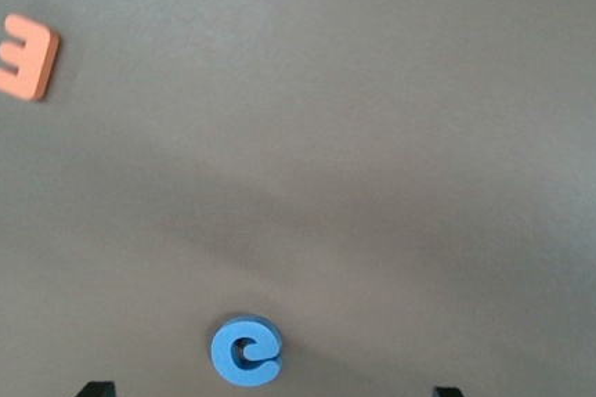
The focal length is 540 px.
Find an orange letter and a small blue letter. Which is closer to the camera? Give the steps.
Orange letter: pixel (32, 58), depth ≈ 22.2 cm
Small blue letter: pixel (246, 345), depth ≈ 24.4 cm
Comparison: 22.2 < 24.4
Answer: orange letter
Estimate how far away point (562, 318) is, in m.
0.24
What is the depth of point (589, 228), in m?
0.23
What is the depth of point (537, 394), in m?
0.24
